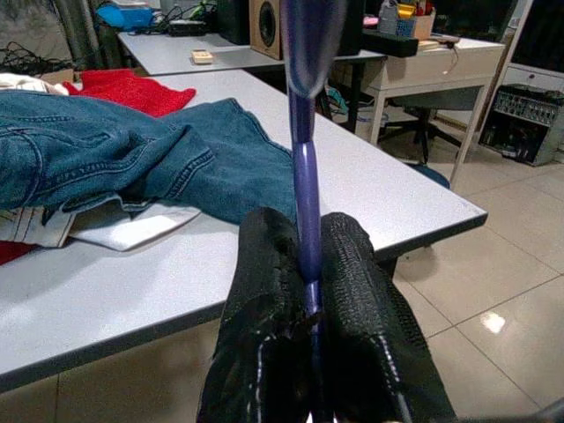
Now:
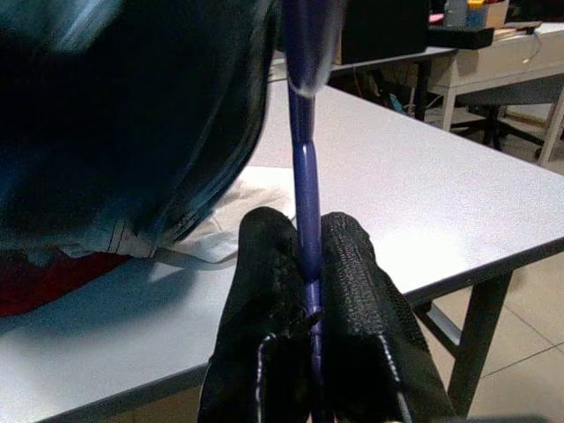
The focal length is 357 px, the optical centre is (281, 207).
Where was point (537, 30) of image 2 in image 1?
[456, 45]
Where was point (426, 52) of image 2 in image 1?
[360, 55]
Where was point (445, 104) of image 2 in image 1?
[375, 106]
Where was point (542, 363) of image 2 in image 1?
[443, 340]
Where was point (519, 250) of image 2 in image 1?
[387, 245]
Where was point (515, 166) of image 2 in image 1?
[405, 171]
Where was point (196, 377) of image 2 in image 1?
[92, 352]
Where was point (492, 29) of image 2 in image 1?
[416, 40]
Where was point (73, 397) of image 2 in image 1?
out of view
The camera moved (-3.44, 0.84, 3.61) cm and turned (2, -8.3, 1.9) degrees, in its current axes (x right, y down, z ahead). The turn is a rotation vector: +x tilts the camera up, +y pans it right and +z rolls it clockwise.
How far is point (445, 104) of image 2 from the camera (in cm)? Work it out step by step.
Same point in image 1: (375, 106)
Lens distortion: small
Corrected for the turn = (375, 106) rotated by (-2, 8.3, -1.9) degrees = (428, 111)
Disparity in x = 428 - 445 = -17 px
Pixels from centre = 428 - 281 = 147 px
Depth = (focal length * move right - pixels from centre * move ahead) / disparity = (357 * (-3.44) - 147 * 3.61) / (-17) = (-1228.08 - 530.67) / (-17) = -1758.75 / (-17) = 103.5 cm
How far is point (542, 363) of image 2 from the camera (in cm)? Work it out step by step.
Same point in image 1: (443, 340)
Lens distortion: small
Corrected for the turn = (443, 340) rotated by (-2, 8.3, -1.9) degrees = (518, 359)
Disparity in x = 518 - 542 = -24 px
Pixels from centre = 518 - 281 = 237 px
Depth = (focal length * move right - pixels from centre * move ahead) / disparity = (357 * (-3.44) - 237 * 3.61) / (-24) = (-1228.08 - 855.57) / (-24) = -2083.65 / (-24) = 86.8 cm
